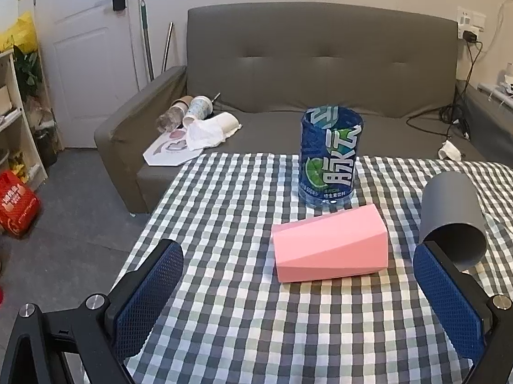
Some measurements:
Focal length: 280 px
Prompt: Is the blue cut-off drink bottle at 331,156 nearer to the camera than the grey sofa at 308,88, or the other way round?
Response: The blue cut-off drink bottle

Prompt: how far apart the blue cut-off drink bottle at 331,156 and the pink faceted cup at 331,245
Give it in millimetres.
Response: 102mm

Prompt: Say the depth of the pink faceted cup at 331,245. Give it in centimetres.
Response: 22.1cm

